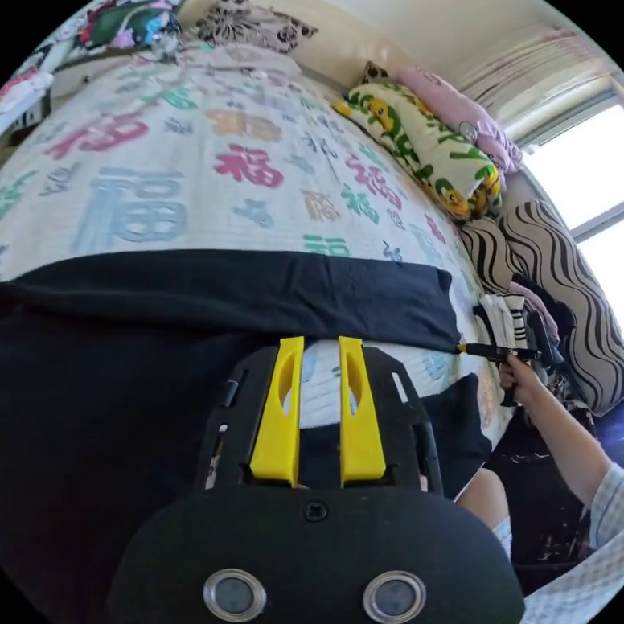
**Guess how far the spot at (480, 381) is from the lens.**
About 56.2 cm.

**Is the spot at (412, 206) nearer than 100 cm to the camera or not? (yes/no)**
yes

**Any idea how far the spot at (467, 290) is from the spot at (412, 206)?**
~40.5 cm

